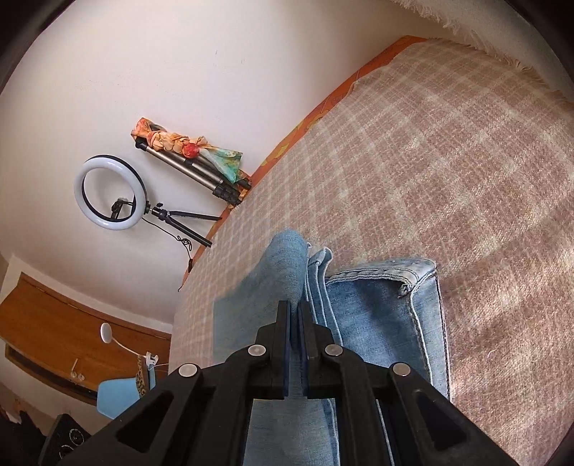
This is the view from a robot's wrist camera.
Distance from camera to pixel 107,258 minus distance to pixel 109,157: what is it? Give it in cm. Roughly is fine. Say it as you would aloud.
Forty-four centimetres
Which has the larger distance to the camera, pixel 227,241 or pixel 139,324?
Pixel 139,324
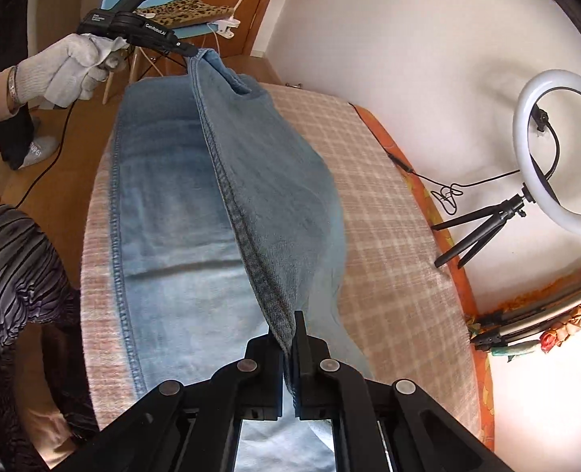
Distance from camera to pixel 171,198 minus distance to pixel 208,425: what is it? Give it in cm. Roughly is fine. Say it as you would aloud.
Twenty-three centimetres
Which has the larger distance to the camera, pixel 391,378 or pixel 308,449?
Pixel 391,378
